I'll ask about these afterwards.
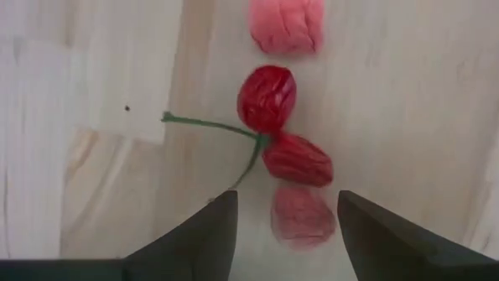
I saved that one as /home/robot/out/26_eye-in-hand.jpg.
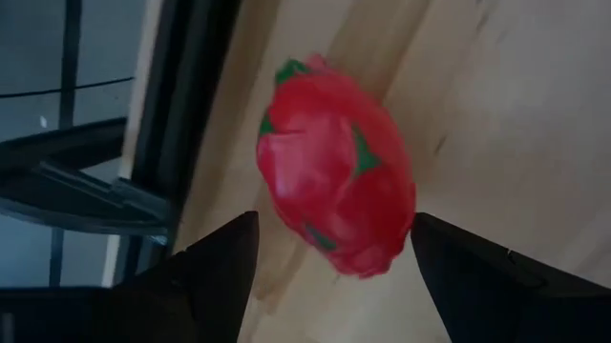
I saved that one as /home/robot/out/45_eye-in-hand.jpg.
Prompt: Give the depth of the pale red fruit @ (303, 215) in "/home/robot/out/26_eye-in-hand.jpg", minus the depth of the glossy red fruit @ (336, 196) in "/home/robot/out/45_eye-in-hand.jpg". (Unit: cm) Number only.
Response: 2.0

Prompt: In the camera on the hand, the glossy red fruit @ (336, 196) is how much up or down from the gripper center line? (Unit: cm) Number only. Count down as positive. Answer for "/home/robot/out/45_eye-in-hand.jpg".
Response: -1.9

